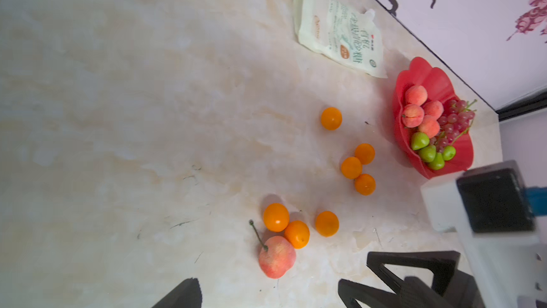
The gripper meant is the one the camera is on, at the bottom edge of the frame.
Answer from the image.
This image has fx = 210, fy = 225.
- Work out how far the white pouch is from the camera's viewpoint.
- Around 393 mm.
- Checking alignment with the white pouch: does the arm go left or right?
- Right.
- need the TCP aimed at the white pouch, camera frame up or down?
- Shift up.
